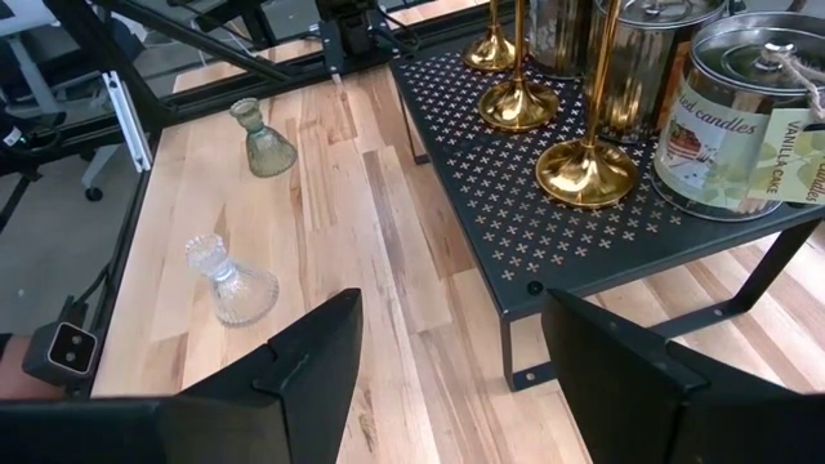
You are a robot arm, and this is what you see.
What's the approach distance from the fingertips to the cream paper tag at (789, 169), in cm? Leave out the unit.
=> 10.5
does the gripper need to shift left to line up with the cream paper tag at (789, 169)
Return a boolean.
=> False
